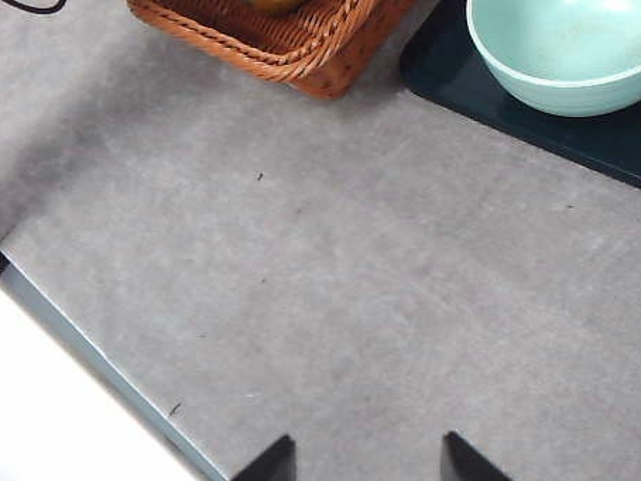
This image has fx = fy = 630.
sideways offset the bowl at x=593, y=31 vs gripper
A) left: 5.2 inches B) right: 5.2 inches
B)
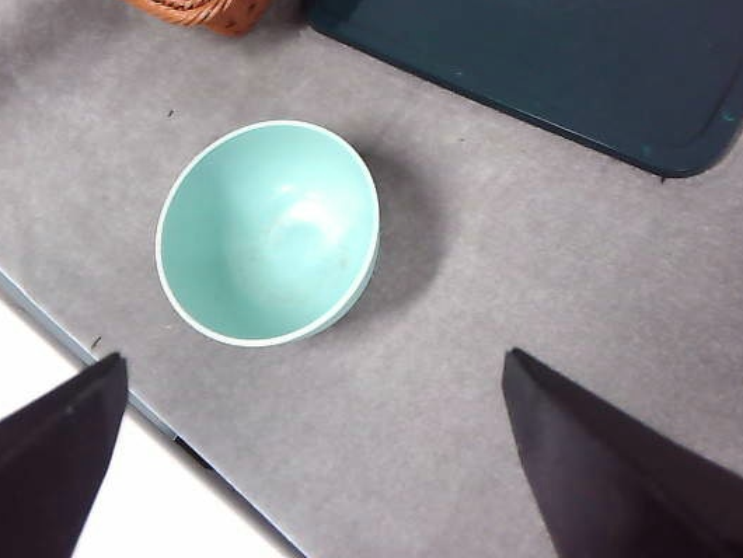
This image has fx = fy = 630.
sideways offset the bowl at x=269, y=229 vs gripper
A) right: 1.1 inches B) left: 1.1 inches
B)
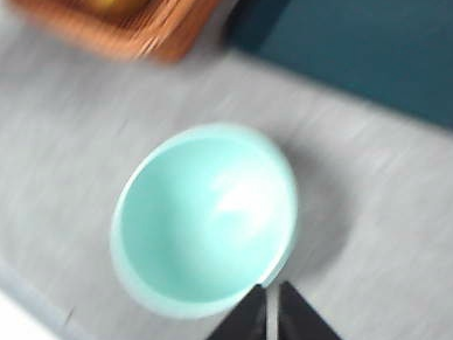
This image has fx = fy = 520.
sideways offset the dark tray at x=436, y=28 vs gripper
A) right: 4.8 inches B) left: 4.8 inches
A)
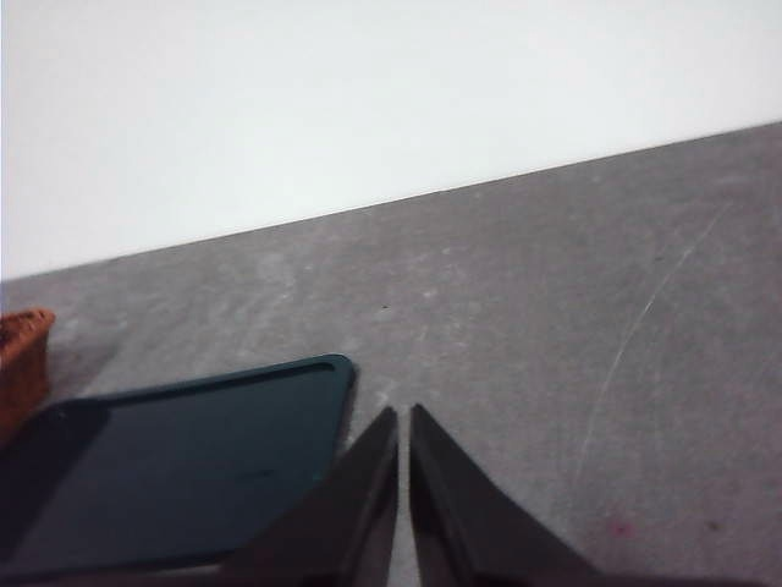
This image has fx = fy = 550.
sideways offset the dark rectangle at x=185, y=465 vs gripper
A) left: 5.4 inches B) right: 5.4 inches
A)
